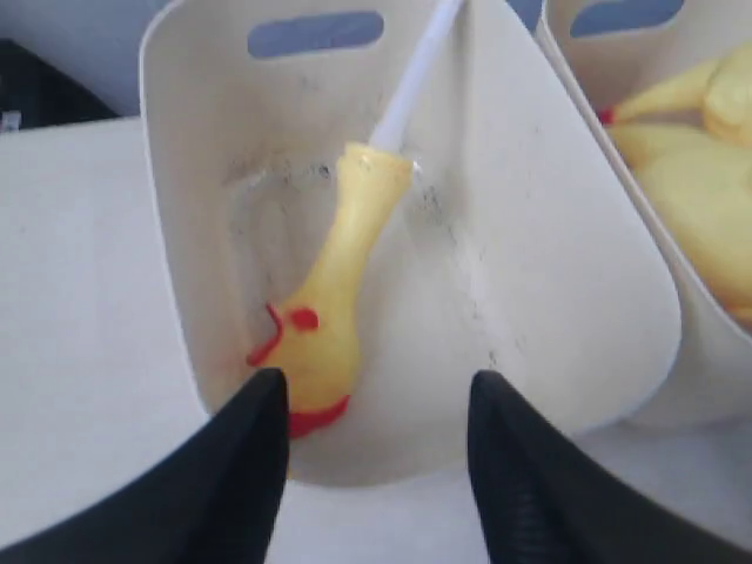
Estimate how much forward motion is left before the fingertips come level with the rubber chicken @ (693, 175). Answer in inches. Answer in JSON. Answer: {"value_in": 6.5}
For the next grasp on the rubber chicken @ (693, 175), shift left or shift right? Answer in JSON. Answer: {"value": "right"}
